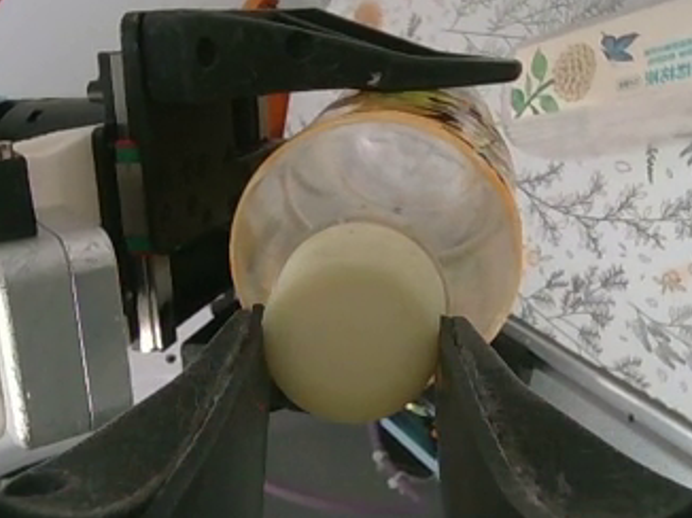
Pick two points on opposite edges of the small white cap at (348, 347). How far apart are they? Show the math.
Actual span ≈ 3.3 cm
Edges: (336, 421), (369, 224)
Span in the image = √((369 − 336)² + (421 − 224)²) = 200 px
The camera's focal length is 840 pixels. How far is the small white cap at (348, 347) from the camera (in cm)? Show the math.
Depth = focal length × actual span / span in the image = 840 × 3.3 / 200 = 13.9 cm
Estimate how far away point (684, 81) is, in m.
0.348
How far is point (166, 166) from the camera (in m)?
0.216
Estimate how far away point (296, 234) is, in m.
0.168
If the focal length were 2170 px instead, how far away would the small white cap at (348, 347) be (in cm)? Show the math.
Depth = focal length × actual span / span in the image = 2170 × 3.3 / 200 = 35.8 cm
